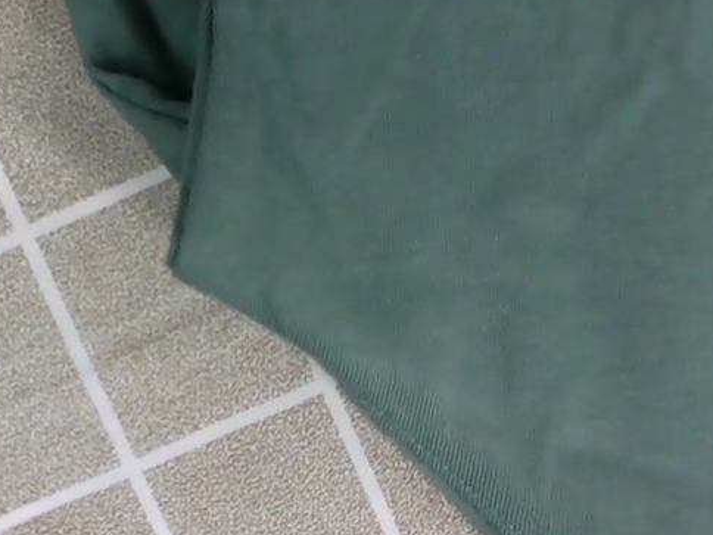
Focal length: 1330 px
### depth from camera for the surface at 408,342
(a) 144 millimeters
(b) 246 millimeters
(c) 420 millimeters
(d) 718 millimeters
(b)

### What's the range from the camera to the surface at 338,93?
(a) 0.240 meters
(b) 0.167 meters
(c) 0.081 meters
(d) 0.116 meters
(a)

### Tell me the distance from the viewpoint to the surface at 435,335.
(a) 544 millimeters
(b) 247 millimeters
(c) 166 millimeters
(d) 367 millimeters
(b)

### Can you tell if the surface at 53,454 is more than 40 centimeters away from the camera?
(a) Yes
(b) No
(b)

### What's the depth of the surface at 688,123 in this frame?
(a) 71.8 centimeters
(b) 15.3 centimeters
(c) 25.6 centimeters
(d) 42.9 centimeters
(c)

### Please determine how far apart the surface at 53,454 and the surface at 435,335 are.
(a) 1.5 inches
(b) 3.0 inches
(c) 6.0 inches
(b)

